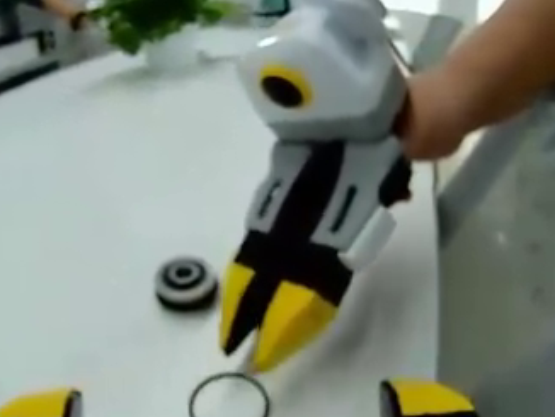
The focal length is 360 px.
Quick one: depth of point <249, 43>?
A. 128.3 centimetres B. 530.4 centimetres C. 1078.6 centimetres D. 260.8 centimetres
Answer: A
Please tell me the depth of point <183, 210> as seen from the camera.
A. 67.4 centimetres B. 33.1 centimetres
Answer: B
What's the z-distance of point <424, 295> from the camera?
A. 25.0 centimetres B. 107.9 centimetres C. 224.3 centimetres D. 51.9 centimetres
Answer: A
